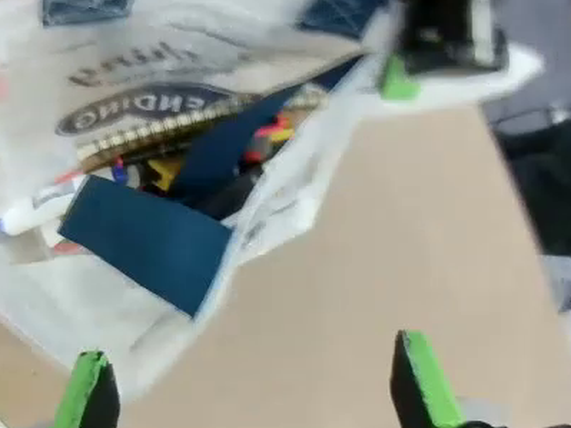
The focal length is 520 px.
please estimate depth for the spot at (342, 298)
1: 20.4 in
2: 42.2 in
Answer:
1
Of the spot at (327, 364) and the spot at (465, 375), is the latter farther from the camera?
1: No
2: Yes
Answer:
2
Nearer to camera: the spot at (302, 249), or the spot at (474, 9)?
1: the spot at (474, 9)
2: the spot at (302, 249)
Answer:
1
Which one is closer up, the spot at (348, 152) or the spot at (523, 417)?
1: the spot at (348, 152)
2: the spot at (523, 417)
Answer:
1
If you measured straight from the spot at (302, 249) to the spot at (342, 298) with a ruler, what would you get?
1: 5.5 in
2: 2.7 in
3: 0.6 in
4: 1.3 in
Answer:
2
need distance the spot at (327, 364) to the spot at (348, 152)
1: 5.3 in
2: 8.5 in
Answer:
2
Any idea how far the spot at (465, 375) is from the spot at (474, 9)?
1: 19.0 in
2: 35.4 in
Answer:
1
